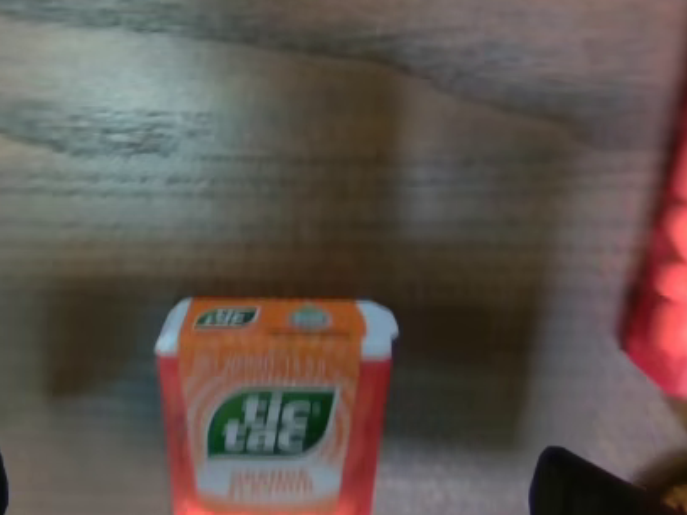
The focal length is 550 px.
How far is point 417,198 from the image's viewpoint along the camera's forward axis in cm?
9.6

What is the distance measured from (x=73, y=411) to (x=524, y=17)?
105 millimetres

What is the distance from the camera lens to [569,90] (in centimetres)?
9.3

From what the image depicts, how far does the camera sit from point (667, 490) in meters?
0.123

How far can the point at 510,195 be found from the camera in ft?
0.322

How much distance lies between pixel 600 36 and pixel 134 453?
11.1 centimetres

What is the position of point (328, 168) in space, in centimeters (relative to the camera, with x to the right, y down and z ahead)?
(-0.3, -1.5, 9.3)

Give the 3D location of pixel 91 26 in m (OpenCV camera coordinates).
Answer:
(-0.039, -0.036, 0.081)

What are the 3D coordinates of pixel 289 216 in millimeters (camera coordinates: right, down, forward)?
(-10, -7, 94)

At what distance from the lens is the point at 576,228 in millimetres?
101

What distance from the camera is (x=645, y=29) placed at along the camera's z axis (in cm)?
9.2

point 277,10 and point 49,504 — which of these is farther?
point 49,504

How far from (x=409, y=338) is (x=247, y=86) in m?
0.054

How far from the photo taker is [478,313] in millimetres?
105

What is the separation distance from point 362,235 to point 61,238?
0.174ft

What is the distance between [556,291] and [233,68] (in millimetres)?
68

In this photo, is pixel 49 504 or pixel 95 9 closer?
pixel 95 9

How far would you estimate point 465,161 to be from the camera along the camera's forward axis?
95 mm

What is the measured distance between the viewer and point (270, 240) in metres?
0.095

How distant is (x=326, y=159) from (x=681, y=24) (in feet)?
0.185
